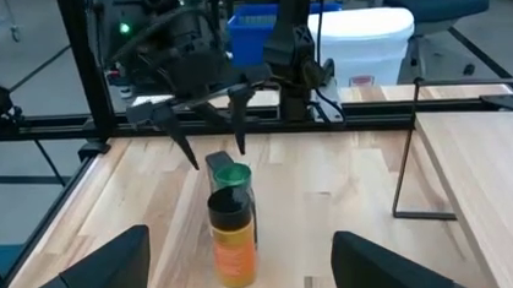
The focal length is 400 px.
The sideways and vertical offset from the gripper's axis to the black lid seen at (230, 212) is 0.013 m to the right and 0.114 m down.
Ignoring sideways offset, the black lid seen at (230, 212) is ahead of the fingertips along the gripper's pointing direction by 0.260 m.
